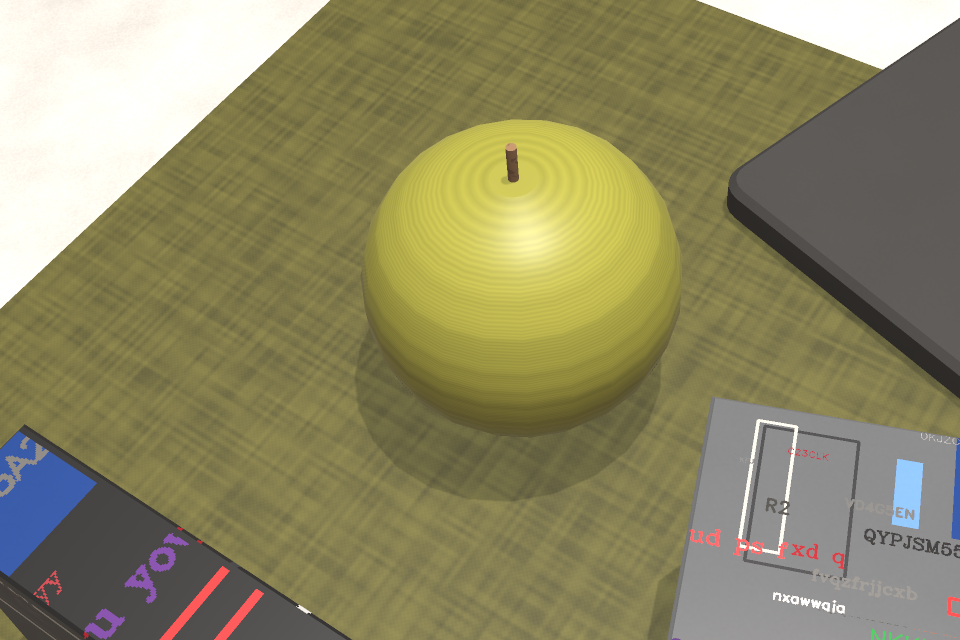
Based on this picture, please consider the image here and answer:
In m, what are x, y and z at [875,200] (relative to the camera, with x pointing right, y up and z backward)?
(0.109, 0.033, -0.368)

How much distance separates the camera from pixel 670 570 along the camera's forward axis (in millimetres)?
321

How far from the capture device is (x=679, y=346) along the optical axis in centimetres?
35.9

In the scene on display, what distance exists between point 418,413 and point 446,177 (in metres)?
0.07

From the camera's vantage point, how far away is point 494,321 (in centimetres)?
29.4

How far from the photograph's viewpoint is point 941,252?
0.36m

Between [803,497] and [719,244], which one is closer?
[803,497]

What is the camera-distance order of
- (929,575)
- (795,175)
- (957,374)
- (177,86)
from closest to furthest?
1. (929,575)
2. (957,374)
3. (795,175)
4. (177,86)

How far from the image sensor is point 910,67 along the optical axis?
397mm

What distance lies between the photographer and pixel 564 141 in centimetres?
31.1

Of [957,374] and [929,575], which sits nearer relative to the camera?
[929,575]

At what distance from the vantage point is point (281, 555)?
1.085 ft

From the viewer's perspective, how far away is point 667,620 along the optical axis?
1.027 feet

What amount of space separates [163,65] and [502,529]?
0.21 metres

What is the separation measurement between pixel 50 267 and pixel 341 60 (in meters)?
0.12

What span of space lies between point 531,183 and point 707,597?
0.343 ft

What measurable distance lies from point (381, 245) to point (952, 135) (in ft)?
0.57

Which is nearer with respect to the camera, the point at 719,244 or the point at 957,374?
the point at 957,374

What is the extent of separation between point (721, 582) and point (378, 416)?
0.13 m

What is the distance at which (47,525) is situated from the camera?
258 millimetres

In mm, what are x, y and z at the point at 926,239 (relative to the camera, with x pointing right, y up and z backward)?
(120, 22, -359)

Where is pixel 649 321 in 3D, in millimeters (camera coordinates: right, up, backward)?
(39, 0, -306)

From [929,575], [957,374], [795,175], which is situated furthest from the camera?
[795,175]
